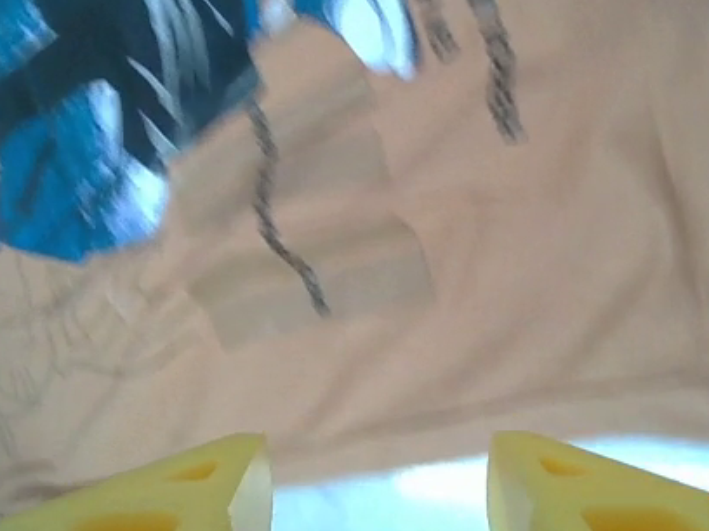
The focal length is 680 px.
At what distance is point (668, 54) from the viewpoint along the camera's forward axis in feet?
0.570

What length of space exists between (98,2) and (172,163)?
0.072 m

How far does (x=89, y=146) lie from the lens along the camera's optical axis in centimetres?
28.9

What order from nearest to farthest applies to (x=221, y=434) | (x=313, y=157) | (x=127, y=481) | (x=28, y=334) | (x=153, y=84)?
(x=127, y=481)
(x=313, y=157)
(x=153, y=84)
(x=221, y=434)
(x=28, y=334)

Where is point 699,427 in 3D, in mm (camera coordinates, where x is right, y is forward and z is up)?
(98, 194, -46)

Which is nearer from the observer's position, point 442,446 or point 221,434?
point 442,446

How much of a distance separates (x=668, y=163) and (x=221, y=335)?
177mm

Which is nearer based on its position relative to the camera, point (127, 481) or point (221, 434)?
point (127, 481)

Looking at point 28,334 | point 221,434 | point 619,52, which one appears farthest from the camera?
point 28,334

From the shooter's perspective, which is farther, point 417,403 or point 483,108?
point 417,403

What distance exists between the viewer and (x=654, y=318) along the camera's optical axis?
19.3 cm

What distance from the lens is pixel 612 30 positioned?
17.9 centimetres

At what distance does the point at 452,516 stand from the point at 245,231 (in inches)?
4.96

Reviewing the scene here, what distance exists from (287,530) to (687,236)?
19.4 cm

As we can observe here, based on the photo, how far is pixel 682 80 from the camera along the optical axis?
0.571 feet

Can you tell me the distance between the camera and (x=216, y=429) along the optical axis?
0.292 meters

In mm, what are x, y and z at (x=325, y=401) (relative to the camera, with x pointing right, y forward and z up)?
(-11, 259, -50)

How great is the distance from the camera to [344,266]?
0.789 ft

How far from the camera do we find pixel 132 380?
31.1cm

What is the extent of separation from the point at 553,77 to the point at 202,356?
17.8cm

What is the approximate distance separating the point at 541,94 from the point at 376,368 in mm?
110

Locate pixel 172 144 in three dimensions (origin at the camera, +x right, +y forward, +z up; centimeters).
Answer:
(-7.1, 26.5, 4.7)

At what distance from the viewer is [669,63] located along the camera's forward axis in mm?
174
